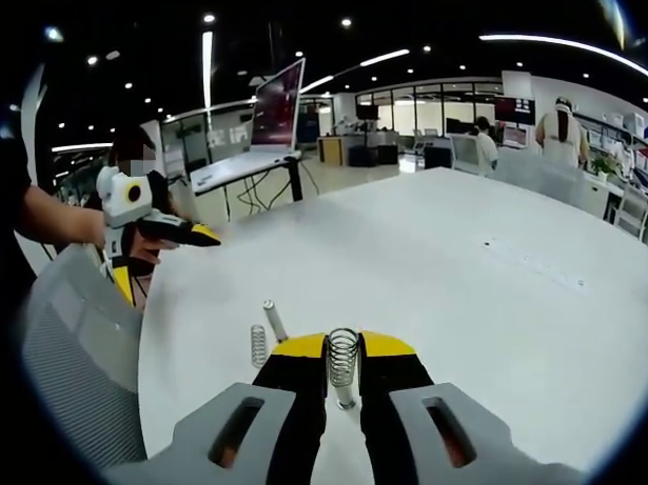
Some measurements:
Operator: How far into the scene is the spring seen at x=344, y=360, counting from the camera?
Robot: 11.3 cm or so.
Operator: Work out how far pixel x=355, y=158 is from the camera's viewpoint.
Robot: About 478.4 cm from the camera.
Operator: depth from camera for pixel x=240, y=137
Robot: It's about 488.3 cm away.
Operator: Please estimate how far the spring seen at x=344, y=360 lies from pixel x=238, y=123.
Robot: roughly 598.4 cm
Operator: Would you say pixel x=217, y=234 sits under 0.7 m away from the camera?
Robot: yes
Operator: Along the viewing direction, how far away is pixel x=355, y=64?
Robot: It's about 380.0 cm away.
